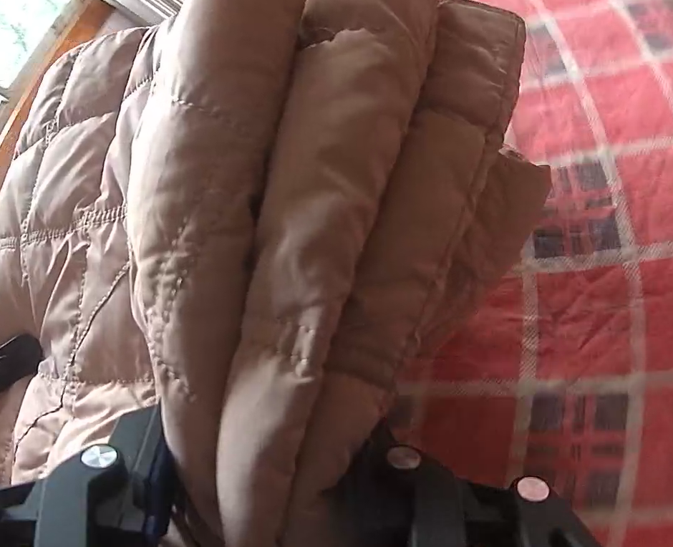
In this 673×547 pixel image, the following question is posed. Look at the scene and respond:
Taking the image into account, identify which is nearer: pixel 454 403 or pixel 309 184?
pixel 309 184

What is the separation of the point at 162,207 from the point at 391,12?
62 mm

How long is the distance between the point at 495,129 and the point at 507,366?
0.375ft

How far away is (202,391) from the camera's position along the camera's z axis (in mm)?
80

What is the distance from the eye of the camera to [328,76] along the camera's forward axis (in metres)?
0.077

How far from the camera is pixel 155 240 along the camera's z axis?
0.080 m

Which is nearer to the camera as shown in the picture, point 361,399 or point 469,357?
point 361,399

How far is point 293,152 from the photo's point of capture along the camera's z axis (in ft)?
0.256

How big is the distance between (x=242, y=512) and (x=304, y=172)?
6.6 cm

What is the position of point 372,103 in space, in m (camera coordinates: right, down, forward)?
(0.008, -0.031, 0.077)

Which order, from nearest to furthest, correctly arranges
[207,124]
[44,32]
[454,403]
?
[207,124] → [454,403] → [44,32]

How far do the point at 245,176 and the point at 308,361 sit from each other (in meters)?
0.036

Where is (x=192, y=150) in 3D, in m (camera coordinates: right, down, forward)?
(-0.026, -0.023, 0.076)

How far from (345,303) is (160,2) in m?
2.124

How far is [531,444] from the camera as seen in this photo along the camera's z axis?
0.504 feet

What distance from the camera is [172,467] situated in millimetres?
81

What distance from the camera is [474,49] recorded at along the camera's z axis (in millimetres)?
91

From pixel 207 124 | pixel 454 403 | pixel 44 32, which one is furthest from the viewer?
pixel 44 32

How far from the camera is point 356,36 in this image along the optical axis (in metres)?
0.078

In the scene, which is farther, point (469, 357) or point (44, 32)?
point (44, 32)

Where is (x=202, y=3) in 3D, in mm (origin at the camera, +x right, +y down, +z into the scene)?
(-24, -54, 72)

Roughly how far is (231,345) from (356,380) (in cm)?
2.5

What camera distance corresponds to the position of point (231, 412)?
78mm
